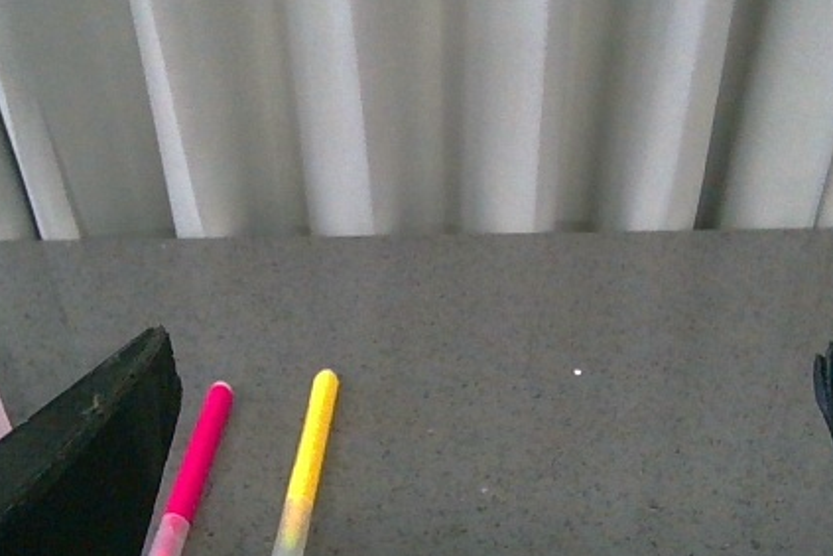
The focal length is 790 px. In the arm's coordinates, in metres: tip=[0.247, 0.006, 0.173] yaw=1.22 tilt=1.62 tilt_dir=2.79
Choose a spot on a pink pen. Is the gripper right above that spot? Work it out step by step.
Pink pen: at (188, 480)
Spot straight below the gripper: below the picture
Gap right in the picture ≈ -0.145 m
Gap up in the picture ≈ 0.227 m
Picture right, in the arm's axes = (cos(yaw), sin(yaw)) = (cos(1.22), sin(1.22)) = (0.344, 0.939)
Picture up, in the arm's axes = (-sin(yaw), cos(yaw)) = (-0.939, 0.344)
Move = gap right × picture right + gap up × picture up = -0.145 × (0.344, 0.939) + 0.227 × (-0.939, 0.344) = (-0.263, -0.058) m
Target = tip + move = (0.247, 0.006) + (-0.263, -0.058) = (-0.016, -0.052) m
Distance to move = √((-0.263)² + (-0.058)²) = 0.269 m
Lined up (within 0.02 m)? 0.269 ≥ 0.02, so no
